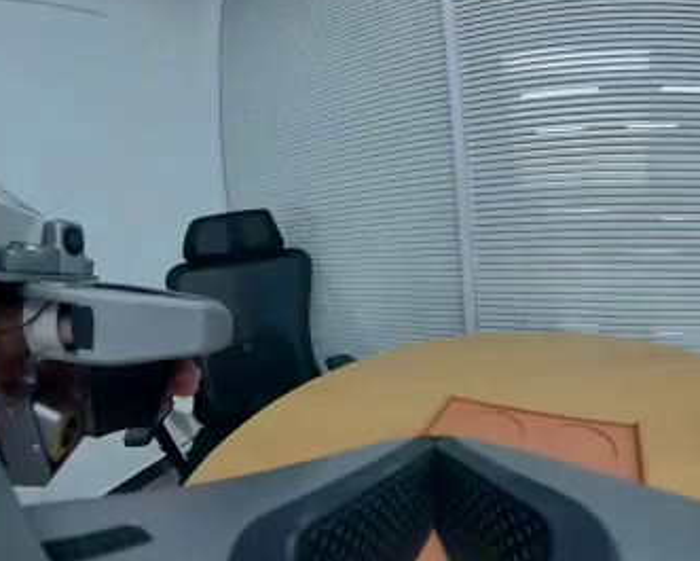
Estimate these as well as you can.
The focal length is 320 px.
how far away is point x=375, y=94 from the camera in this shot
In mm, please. 988 millimetres
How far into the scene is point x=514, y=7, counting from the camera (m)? 0.665 metres
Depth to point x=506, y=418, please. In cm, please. 33.3 centimetres
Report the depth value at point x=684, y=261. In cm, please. 53.9 centimetres
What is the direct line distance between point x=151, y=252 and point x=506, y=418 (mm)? 1533 millimetres
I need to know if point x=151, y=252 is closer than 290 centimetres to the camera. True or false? true
